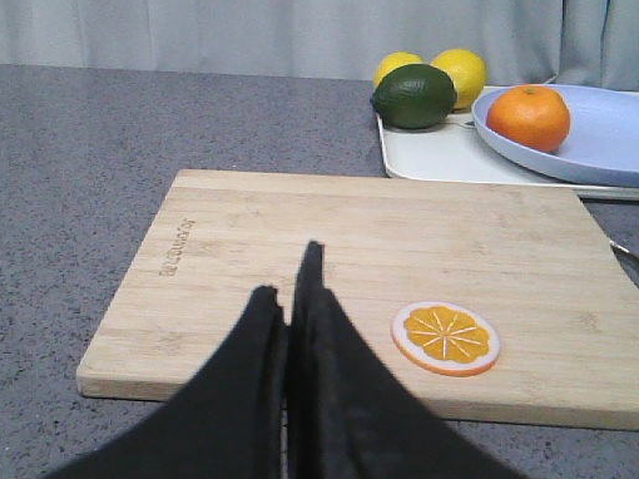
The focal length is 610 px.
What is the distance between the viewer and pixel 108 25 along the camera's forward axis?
2.525 ft

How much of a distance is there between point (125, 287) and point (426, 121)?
376 millimetres

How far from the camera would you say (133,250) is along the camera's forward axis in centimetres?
44.1

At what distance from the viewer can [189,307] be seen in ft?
1.198

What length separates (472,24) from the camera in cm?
76.7

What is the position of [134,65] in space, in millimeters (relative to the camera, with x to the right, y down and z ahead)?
(-246, -231, 798)

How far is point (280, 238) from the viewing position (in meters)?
0.432

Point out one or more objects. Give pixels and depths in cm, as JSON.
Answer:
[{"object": "board", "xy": [273, 245], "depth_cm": 42.5}]

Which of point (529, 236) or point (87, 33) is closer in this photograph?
point (529, 236)

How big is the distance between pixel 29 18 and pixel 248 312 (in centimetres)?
80.6

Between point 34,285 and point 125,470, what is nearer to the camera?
point 125,470

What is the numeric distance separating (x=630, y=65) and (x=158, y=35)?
0.608 meters

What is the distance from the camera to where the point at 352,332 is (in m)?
0.101

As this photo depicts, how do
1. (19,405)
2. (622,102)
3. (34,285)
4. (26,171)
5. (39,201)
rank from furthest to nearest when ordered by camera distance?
(622,102), (26,171), (39,201), (34,285), (19,405)

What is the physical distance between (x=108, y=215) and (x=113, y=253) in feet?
0.187

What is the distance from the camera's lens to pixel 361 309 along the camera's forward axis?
372 mm

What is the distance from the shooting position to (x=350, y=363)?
90 mm

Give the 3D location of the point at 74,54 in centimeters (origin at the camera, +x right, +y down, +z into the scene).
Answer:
(-32.4, -24.4, 79.1)
